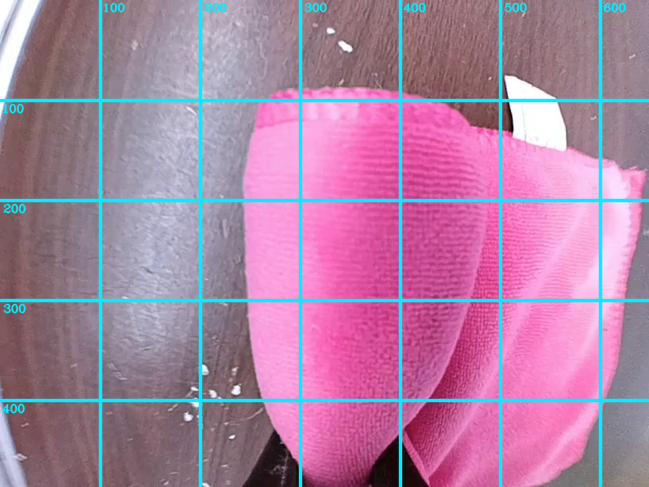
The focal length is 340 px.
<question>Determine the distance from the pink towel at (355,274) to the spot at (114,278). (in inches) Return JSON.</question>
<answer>{"answer_in": 3.4}</answer>
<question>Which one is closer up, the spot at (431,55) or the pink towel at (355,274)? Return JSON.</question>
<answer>{"answer": "pink towel at (355,274)"}</answer>
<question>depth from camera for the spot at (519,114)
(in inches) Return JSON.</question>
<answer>{"answer_in": 4.0}</answer>
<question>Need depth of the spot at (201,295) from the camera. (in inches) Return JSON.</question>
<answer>{"answer_in": 4.0}</answer>
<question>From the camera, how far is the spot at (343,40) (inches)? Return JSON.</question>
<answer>{"answer_in": 3.7}</answer>
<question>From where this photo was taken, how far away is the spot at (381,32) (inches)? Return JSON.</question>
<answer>{"answer_in": 3.7}</answer>
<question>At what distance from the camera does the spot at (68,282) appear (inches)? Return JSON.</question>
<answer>{"answer_in": 3.8}</answer>
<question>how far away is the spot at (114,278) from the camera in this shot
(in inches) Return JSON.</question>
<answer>{"answer_in": 3.9}</answer>
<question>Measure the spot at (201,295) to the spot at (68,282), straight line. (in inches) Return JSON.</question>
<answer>{"answer_in": 2.1}</answer>
